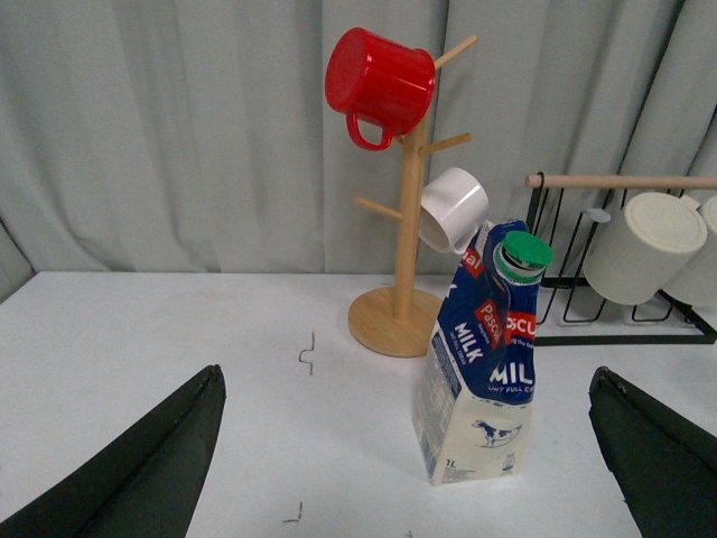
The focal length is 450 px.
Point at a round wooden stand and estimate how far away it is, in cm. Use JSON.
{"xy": [389, 335], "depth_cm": 50.5}
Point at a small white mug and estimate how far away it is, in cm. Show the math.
Position in the image: (658, 232)
Edges: (617, 217), (673, 273)
Apparent size = sqrt((673 - 617)^2 + (273 - 217)^2) = 79 px
True size: about 7.6 cm
Depth = focal length * true size / apparent size = 450 * 7.6 / 79 = 43.3 cm
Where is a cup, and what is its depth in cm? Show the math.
Position in the image: (379, 83)
Edges: (357, 143), (394, 41)
Apparent size = sqrt((394 - 357)^2 + (143 - 41)^2) = 109 px
True size: about 8.4 cm
Depth = focal length * true size / apparent size = 450 * 8.4 / 109 = 34.7 cm
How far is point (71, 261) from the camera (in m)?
0.62
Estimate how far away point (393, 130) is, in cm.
39.4
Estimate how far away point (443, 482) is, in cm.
36.2
